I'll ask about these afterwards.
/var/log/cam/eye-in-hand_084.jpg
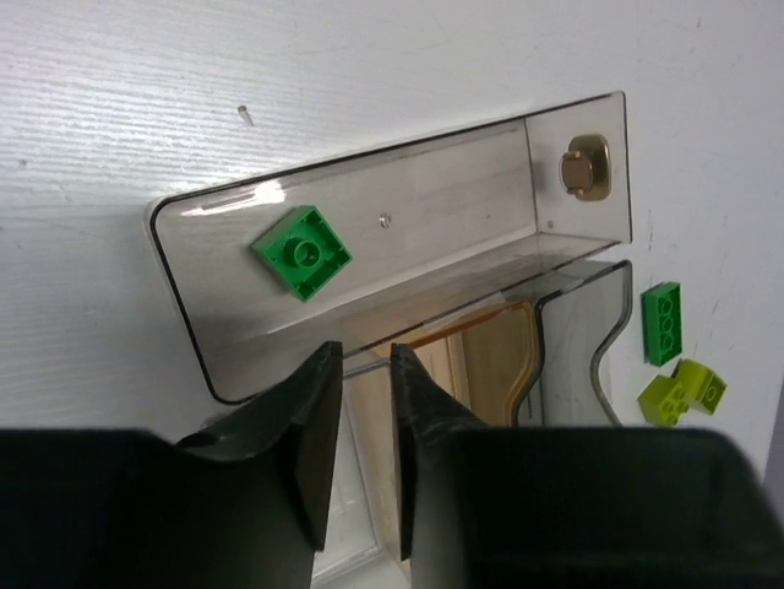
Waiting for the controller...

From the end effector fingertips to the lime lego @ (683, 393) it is three hundred sixty millimetres.
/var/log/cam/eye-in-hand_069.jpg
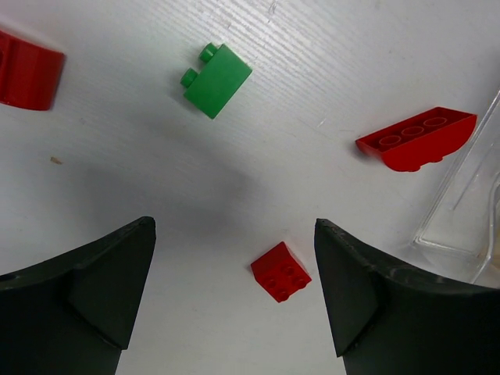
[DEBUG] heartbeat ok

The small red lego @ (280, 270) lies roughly eighty-seven millimetres from the fingertips.
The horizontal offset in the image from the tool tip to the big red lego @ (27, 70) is ninety-eight millimetres left.
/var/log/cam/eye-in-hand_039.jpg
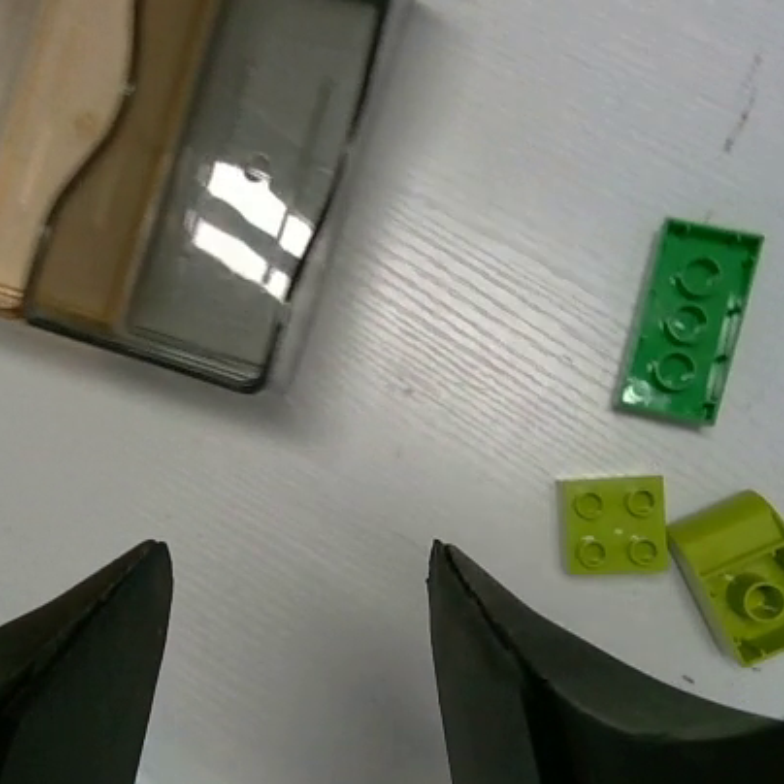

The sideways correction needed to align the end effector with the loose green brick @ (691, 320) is one hundred twenty-six millimetres right.
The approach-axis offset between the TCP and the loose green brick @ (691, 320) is one hundred eighteen millimetres.
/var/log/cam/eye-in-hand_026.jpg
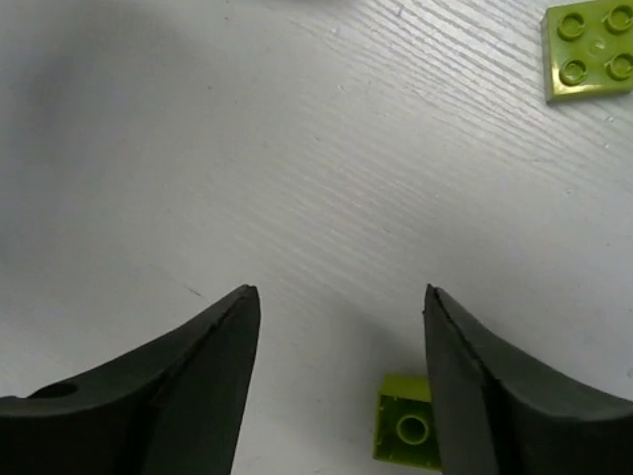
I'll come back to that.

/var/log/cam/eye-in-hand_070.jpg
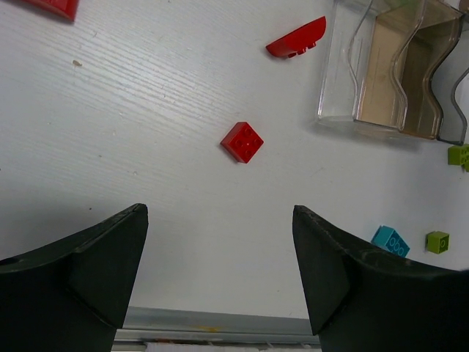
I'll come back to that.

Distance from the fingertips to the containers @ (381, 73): three hundred seventy-six millimetres.
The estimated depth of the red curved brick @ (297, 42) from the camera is two hundred ninety-eight millimetres.
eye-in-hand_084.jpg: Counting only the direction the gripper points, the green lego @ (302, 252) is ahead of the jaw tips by seventy-five millimetres.
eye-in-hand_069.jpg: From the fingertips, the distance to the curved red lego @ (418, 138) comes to one hundred twenty-four millimetres.
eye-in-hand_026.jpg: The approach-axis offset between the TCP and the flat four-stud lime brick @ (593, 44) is eighty-eight millimetres.
